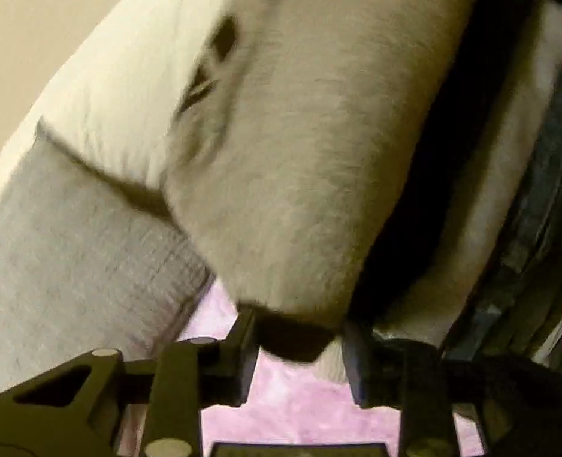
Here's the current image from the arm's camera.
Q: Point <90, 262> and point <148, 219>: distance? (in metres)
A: 0.111 metres
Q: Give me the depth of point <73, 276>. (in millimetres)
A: 601 millimetres
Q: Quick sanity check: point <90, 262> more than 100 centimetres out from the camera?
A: No
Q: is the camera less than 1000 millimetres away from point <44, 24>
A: Yes
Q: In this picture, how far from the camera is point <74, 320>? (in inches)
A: 22.9 inches
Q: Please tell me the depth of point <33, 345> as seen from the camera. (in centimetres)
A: 57.2 centimetres
